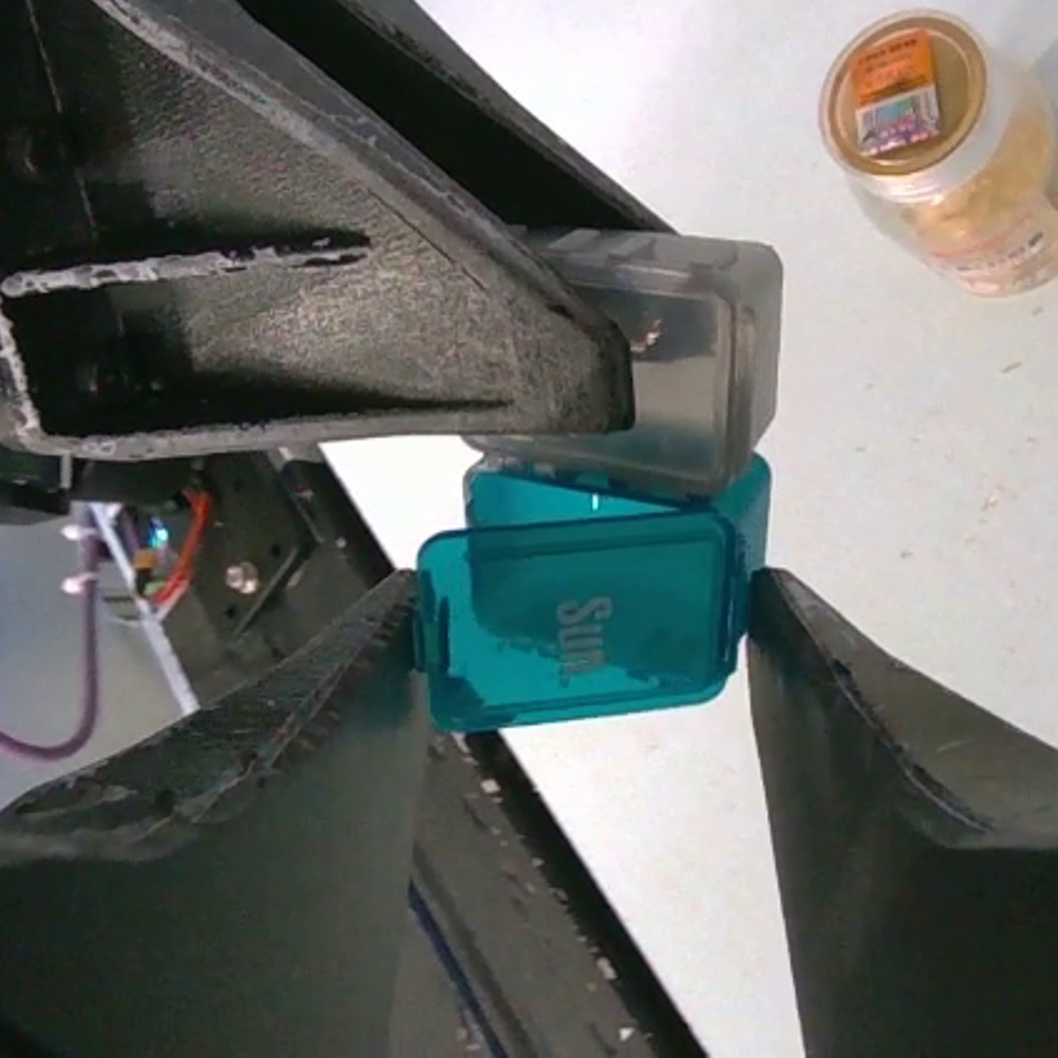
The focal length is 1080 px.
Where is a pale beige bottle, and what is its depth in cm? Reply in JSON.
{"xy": [944, 138], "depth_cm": 23.1}
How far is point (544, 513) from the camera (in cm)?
13.8
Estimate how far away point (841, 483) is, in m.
0.34
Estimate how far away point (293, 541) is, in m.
0.47
